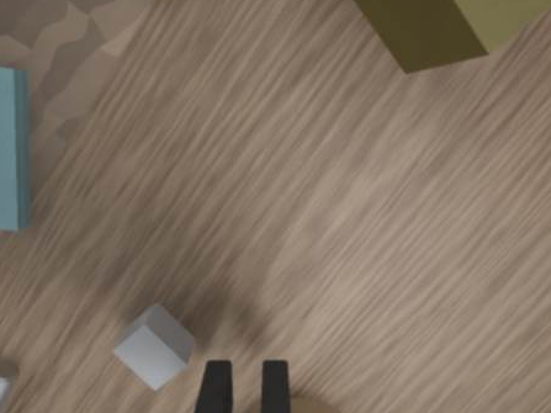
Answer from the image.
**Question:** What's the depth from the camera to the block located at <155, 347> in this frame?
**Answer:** 15.2 cm.

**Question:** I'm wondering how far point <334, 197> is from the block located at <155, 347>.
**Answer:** 8.9 cm.

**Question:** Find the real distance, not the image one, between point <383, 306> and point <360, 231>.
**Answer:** 3.5 cm.

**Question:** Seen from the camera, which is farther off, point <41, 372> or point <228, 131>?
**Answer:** Point <41, 372>.

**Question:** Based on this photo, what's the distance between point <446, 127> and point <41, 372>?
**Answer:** 19.6 cm.

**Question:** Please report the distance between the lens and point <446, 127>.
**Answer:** 15.2 cm.

